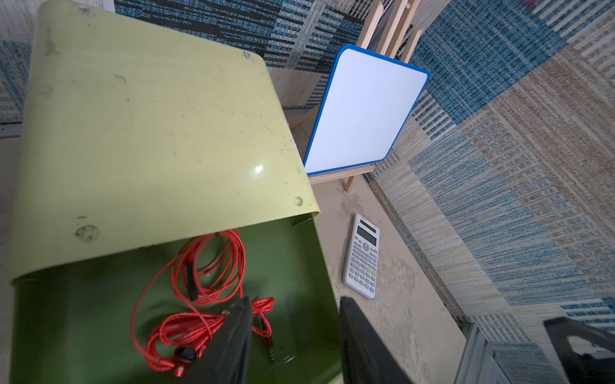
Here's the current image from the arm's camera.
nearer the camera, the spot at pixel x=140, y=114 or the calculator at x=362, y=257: the spot at pixel x=140, y=114
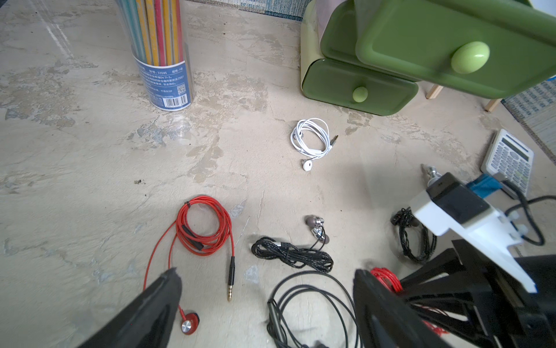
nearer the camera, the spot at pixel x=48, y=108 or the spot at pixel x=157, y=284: the spot at pixel x=157, y=284
